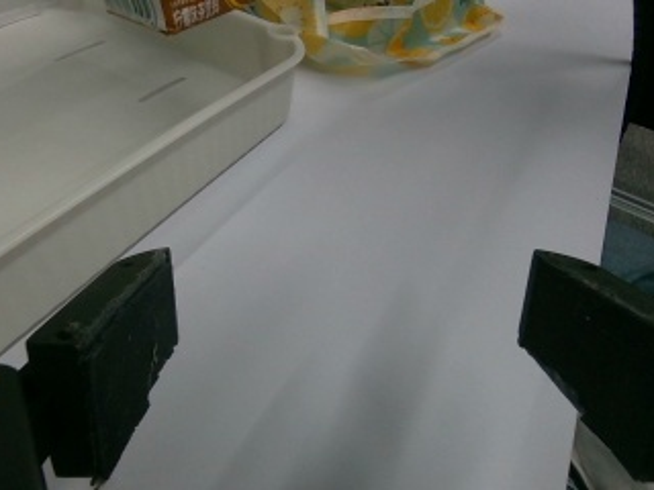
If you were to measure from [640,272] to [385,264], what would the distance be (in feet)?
0.916

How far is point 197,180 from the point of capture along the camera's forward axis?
19.6cm

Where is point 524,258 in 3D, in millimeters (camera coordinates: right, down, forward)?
(91, 6, 209)

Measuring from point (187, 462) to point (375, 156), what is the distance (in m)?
0.171

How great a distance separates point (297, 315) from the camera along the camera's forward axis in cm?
17.2

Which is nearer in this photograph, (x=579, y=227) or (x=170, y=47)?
(x=579, y=227)

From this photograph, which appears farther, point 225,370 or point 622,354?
point 225,370

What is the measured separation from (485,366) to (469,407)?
19 millimetres

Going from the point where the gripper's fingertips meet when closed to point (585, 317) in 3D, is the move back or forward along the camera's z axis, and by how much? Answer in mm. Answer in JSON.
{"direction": "back", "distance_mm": 31}

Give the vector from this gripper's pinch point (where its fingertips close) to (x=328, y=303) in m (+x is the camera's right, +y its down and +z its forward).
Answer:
(-0.005, 0.016, 0.063)

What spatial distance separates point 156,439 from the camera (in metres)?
0.136

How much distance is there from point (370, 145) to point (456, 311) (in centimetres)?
10.6

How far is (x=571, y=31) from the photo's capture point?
1.267 ft

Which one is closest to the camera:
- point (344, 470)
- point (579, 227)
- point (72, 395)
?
point (72, 395)

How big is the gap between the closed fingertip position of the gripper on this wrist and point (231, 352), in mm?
67

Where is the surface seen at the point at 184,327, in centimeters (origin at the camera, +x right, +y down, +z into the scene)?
(-5.2, 3.0, 16.1)

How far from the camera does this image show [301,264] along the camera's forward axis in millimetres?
187

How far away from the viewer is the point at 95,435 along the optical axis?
6.6cm

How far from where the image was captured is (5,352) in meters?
0.144

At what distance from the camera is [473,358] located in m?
0.171

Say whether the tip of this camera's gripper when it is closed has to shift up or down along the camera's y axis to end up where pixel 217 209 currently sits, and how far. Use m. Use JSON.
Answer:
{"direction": "up", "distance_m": 0.024}

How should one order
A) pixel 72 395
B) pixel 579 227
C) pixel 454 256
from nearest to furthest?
pixel 72 395 < pixel 454 256 < pixel 579 227

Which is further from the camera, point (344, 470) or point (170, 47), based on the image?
point (170, 47)

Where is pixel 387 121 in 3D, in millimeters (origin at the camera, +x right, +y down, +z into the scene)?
(35, -73, 262)

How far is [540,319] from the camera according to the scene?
94 mm

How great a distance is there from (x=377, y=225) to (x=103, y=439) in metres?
0.157

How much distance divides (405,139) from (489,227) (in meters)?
0.071
